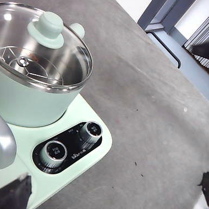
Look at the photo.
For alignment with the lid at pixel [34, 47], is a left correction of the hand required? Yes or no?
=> Yes
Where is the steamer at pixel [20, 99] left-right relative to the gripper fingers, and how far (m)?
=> 0.122 meters to the left
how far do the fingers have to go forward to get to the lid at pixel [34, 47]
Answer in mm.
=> About 251 millimeters
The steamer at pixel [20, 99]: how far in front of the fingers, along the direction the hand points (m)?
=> About 0.197 meters
